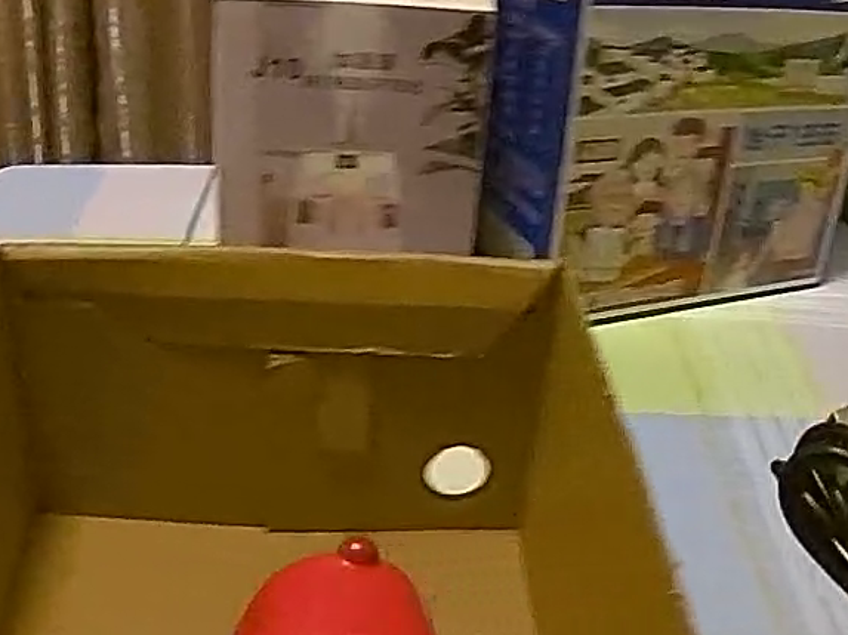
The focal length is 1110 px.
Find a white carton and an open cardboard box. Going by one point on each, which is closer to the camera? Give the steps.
White carton: pixel (354, 99), depth ≈ 52.2 cm
Open cardboard box: pixel (598, 455), depth ≈ 33.9 cm
Depths: 33.9 < 52.2
Closer: open cardboard box
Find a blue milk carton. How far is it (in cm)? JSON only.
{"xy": [702, 55], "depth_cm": 52.9}
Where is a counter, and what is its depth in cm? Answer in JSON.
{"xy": [835, 381], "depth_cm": 58.7}
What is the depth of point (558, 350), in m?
0.397
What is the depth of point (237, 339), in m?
0.410
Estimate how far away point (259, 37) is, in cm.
50.4
